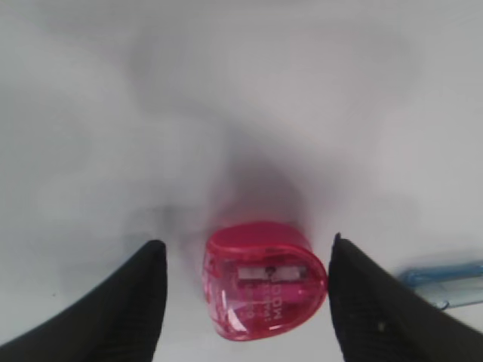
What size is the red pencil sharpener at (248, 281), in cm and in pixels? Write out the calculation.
Actual size ≈ 4.0 cm
Edge pixels: (205, 290), (323, 267)
Apparent size = √((323 - 205)² + (290 - 267)²) = 120 px
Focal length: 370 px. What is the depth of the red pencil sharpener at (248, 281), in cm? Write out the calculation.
Depth = focal length · actual size / apparent size = 370 · 4.0 / 120 = 12.3 cm
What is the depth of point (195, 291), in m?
0.13
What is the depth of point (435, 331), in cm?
7.1
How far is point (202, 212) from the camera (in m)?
0.12
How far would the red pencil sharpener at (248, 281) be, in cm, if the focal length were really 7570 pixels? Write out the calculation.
Depth = focal length · actual size / apparent size = 7570 · 4.0 / 120 = 252.3 cm
